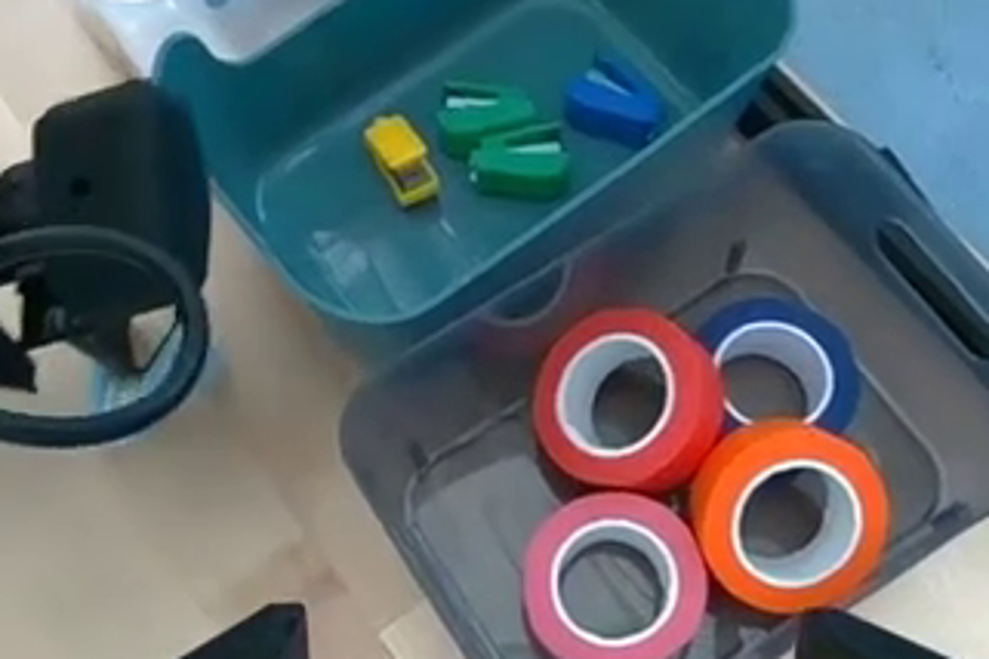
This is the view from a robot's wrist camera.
**Question:** Does the blue roll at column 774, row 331 appear somewhere other than left of the photo's centre?
A) no
B) yes
**Answer:** B

**Question:** Which side of the image centre is crowded by the blue roll, right or left?
A) right
B) left
**Answer:** A

